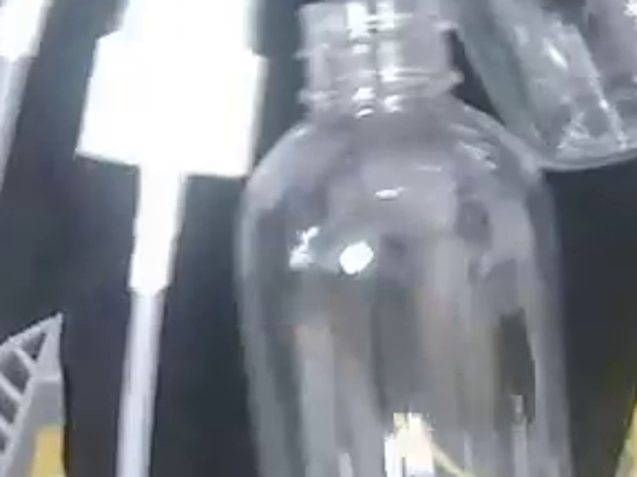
Input: is the point at (x=14, y=385) further away than 7 cm from cam
(yes/no)
Output: yes
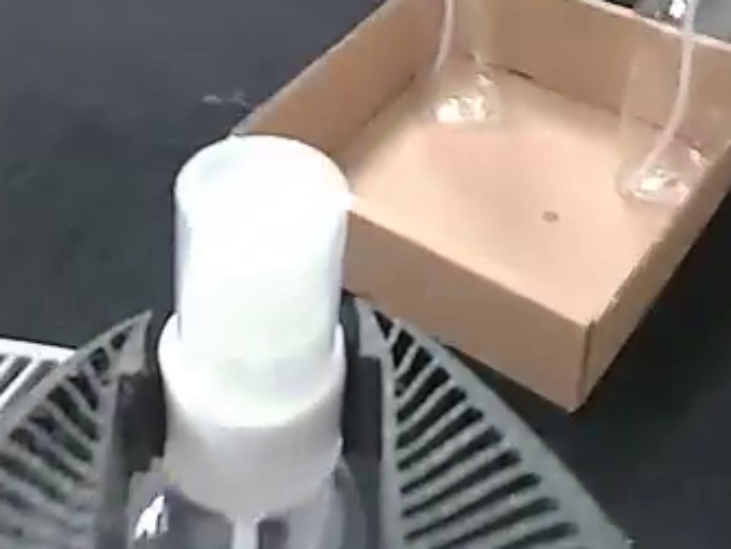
Input: is the point at (x=254, y=394) further away than 23 cm from cam
(yes/no)
Output: no
